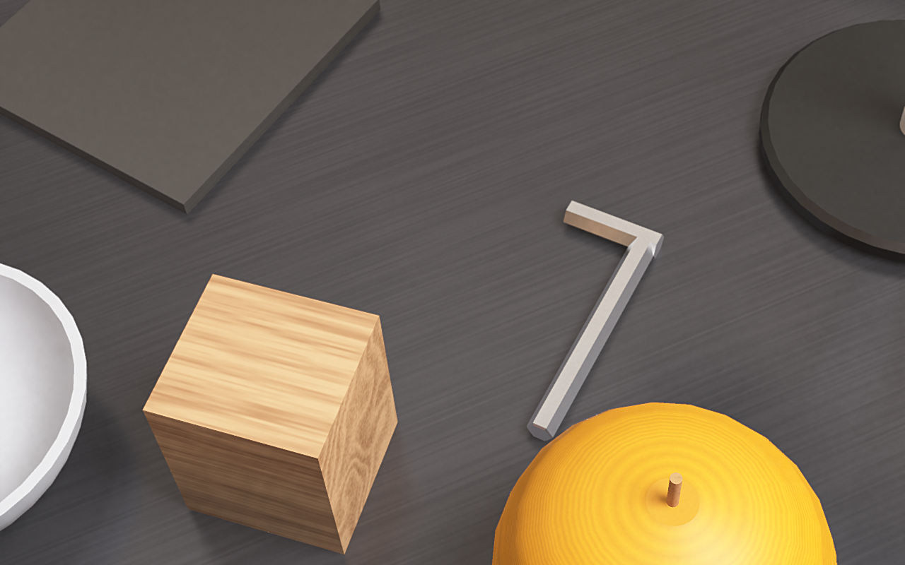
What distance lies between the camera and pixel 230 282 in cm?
35.3

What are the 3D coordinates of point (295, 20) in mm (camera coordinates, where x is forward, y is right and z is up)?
(468, -50, 84)

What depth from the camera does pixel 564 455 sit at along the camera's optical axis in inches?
12.21

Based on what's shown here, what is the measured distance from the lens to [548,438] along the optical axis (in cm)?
37.8

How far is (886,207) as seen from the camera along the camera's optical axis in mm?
409

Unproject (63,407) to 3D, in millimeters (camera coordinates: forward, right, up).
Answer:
(380, -102, -33)

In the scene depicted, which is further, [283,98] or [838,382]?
[283,98]

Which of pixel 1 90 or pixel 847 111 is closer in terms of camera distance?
pixel 847 111

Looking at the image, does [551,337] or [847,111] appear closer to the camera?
[551,337]

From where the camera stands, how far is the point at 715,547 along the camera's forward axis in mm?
288

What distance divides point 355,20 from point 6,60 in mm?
112

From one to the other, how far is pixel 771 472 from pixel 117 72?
0.840 ft

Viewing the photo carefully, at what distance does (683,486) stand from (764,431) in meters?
0.091

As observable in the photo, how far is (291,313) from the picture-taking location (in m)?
0.347

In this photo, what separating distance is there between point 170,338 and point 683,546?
0.175 metres

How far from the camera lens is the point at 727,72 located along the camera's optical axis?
452mm

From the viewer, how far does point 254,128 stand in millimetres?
443
